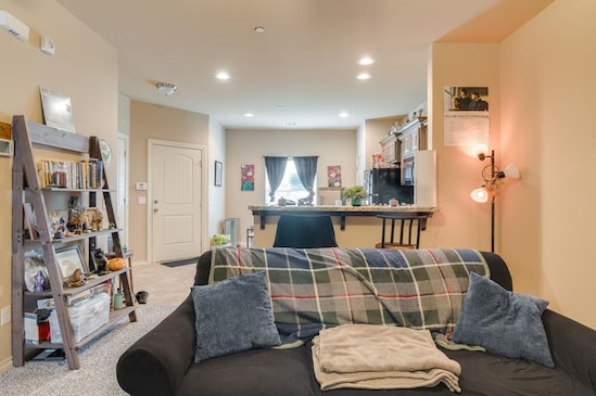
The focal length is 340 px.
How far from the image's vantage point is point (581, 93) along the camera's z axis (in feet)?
7.63

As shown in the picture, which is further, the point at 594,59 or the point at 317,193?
the point at 317,193

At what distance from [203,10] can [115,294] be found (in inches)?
100

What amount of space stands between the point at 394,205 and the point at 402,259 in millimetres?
1576

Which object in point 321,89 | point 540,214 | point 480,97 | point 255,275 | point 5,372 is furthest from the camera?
point 321,89

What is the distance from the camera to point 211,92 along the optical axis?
4.84 m

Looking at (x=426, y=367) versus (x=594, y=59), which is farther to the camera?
(x=594, y=59)

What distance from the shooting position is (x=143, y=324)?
10.1 ft

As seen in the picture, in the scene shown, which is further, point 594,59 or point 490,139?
point 490,139

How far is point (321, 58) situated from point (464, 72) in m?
1.46

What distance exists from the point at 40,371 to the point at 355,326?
2101 mm

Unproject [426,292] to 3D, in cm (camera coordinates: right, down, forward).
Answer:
(73, 54, 192)

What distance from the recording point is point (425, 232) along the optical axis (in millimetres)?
3359

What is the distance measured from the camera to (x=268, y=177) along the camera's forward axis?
24.7 feet

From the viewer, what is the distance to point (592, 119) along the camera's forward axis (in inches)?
88.5

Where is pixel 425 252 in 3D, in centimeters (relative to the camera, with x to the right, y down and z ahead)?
(80, 34, 211)

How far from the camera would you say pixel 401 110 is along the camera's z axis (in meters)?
5.82

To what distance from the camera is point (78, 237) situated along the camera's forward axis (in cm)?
252

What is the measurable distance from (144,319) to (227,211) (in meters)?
4.40

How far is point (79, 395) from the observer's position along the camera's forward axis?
6.56 ft

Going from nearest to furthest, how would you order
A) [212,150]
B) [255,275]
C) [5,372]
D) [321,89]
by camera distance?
[255,275], [5,372], [321,89], [212,150]

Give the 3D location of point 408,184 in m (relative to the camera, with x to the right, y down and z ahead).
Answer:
(1.70, -0.20, 5.11)

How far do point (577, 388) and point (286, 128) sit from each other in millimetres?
6665
